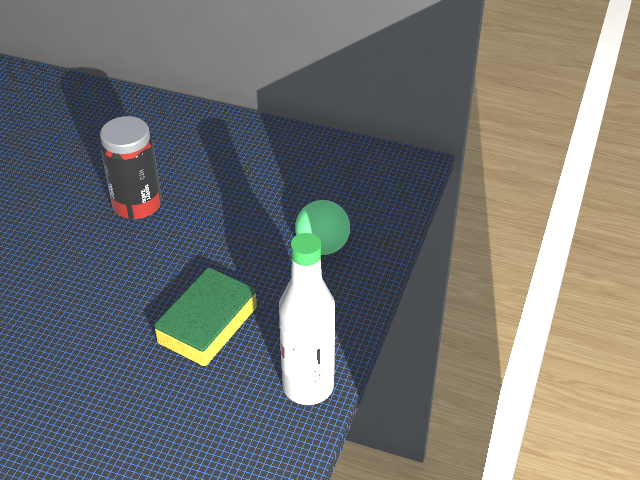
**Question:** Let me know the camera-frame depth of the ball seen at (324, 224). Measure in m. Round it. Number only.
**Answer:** 1.3

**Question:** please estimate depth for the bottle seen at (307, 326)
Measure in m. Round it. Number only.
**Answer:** 1.1

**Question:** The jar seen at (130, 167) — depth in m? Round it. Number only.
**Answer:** 1.3

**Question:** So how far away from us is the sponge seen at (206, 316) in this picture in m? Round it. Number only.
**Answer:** 1.2

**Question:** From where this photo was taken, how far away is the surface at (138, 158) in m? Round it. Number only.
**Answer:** 1.3

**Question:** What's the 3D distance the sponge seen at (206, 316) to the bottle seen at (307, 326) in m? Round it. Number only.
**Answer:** 0.2

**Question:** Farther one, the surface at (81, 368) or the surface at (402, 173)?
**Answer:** surface at (402, 173)

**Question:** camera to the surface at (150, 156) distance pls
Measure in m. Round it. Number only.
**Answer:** 1.3

